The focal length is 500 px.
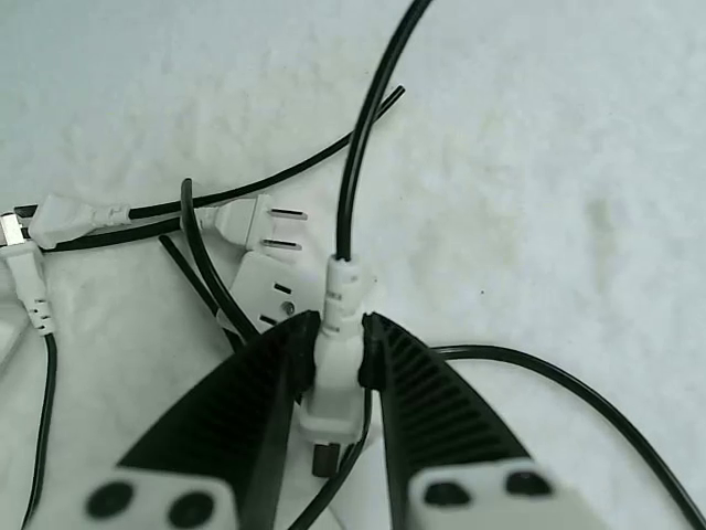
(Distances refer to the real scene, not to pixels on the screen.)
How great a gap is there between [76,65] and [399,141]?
0.169 m

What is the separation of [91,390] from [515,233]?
0.586 ft

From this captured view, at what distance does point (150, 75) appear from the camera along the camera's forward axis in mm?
235

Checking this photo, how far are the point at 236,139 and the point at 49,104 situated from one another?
10.4 cm

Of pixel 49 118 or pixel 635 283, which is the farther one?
pixel 49 118

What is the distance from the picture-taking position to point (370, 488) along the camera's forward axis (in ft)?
0.546

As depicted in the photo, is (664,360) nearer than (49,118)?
Yes

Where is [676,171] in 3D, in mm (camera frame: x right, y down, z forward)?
(111, -33, 178)

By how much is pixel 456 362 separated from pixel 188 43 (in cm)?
18.9

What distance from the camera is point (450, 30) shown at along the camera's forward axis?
20.9cm

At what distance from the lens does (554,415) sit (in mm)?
166

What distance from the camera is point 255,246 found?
0.192 m

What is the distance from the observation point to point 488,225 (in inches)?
7.33

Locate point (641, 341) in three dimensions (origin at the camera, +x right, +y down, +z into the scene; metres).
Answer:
(0.093, 0.025, 0.167)

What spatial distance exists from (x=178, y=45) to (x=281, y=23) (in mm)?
51

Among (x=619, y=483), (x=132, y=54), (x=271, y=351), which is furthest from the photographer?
(x=132, y=54)

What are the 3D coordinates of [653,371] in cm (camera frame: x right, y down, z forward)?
(9.5, 3.5, 16.4)

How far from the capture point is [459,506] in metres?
0.072

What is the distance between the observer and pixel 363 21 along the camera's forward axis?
0.717 ft

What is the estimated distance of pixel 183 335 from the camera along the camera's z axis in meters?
0.200

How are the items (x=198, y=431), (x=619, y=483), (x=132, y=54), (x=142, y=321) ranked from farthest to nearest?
1. (x=132, y=54)
2. (x=142, y=321)
3. (x=619, y=483)
4. (x=198, y=431)

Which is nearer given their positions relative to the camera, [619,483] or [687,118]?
[619,483]

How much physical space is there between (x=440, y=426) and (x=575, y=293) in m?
0.102
